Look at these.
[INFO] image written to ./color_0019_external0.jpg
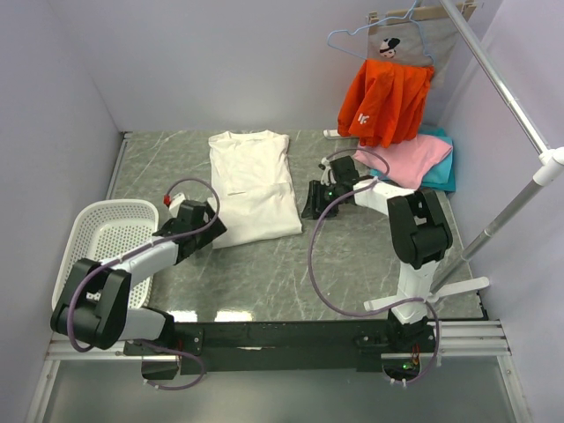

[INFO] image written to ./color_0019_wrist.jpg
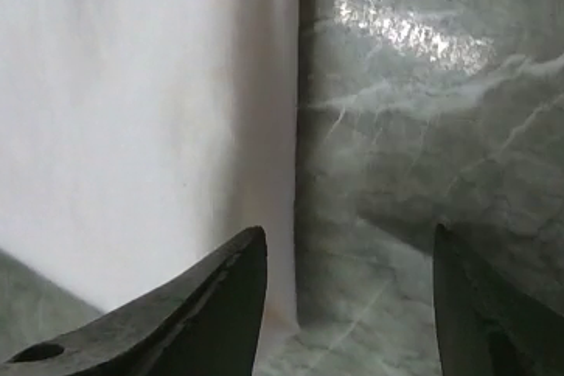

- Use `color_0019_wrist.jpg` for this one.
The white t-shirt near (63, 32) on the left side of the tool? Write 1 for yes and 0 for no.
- 1
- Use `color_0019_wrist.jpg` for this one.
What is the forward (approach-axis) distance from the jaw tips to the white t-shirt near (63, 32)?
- about 5.7 cm
